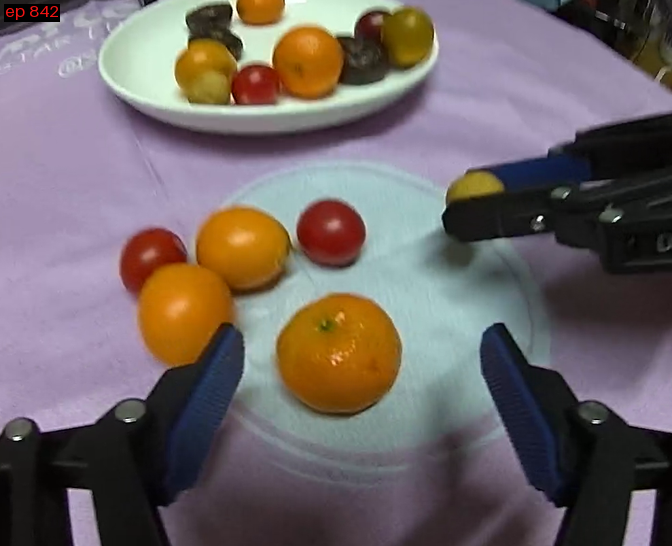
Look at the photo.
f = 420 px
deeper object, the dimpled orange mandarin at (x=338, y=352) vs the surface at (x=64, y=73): the surface at (x=64, y=73)
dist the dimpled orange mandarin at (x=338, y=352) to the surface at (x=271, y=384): 38 millimeters
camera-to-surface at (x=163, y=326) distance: 133 millimeters
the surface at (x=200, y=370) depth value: 95 millimeters
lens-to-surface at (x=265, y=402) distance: 150 millimeters
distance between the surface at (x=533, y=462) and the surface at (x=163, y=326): 117 millimeters
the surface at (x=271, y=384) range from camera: 154 millimeters
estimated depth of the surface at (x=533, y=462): 72 millimeters
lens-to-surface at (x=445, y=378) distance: 159 millimeters
